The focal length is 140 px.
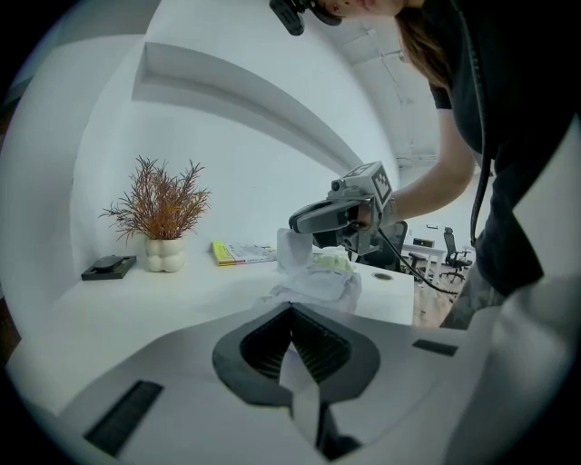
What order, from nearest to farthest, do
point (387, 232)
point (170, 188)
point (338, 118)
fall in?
1. point (170, 188)
2. point (338, 118)
3. point (387, 232)

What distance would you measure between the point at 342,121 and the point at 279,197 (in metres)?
0.775

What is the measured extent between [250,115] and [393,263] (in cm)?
164.1

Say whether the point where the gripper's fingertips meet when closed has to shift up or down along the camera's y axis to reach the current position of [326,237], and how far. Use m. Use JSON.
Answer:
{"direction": "up", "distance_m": 0.048}

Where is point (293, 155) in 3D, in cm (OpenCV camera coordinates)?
(2.2, -45.5, 72.5)

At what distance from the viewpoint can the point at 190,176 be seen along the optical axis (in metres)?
0.268

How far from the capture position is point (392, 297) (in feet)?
0.795

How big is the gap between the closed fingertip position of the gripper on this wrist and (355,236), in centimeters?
16.8

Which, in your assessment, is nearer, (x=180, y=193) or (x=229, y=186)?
(x=180, y=193)

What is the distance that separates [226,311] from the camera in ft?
0.599

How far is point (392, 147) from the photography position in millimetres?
2468

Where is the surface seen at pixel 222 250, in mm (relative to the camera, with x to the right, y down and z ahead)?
(-245, 58, 470)

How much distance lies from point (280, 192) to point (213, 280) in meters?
0.544

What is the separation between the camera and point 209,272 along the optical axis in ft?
1.022

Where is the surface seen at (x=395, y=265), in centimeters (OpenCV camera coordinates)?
(106.0, 31.4, 116.2)

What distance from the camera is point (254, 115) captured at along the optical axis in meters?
0.531

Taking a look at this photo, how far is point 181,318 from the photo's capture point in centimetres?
14.5

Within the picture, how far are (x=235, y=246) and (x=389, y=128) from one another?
3.581 meters

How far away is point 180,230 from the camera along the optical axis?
297mm

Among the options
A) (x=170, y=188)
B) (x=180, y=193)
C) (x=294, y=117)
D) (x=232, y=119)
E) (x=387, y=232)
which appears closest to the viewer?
(x=170, y=188)

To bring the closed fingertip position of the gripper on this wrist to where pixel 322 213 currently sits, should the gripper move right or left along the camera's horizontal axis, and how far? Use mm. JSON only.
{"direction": "right", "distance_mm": 36}

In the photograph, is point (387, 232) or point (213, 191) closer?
point (213, 191)

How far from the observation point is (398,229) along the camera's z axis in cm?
118.4

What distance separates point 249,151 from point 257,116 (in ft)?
0.664

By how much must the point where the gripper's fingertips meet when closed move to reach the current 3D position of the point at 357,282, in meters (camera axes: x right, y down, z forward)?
(0.088, 0.016, 0.067)

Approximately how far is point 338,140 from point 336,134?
6.5 centimetres

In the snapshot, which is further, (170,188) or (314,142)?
(314,142)
